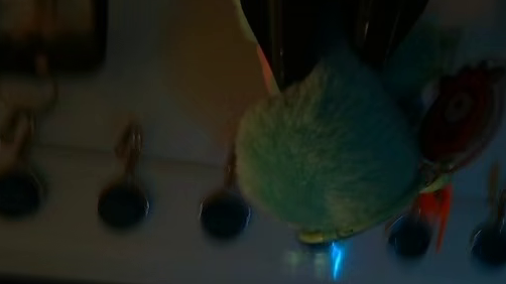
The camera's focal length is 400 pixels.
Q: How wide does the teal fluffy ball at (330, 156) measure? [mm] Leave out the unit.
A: 40
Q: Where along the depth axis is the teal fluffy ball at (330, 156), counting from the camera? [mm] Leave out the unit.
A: 85
